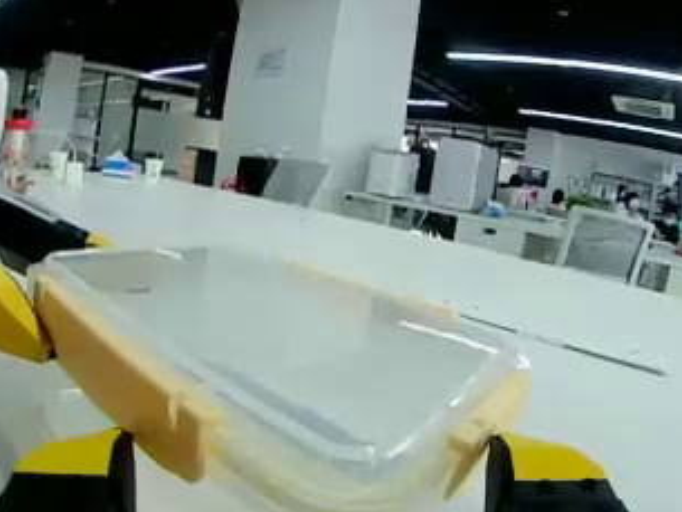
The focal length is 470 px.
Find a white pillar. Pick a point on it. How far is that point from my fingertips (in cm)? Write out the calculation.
Where the fingertips would meet: pixel (348, 428), depth ≈ 12.8 cm
White pillar: pixel (318, 81), depth ≈ 317.8 cm
Forward = object depth − fingertip depth = 317.8 − 12.8 = 305.0 cm
Right of the fingertips ≈ 5.3 cm
Down from the fingertips ≈ -113.4 cm
Distance = √(forward² + right² + down²) = √(305.0² + 5.3² + (-113.4)²) = 325.4 cm
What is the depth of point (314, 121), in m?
3.201
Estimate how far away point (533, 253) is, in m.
2.355
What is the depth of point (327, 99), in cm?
313.2
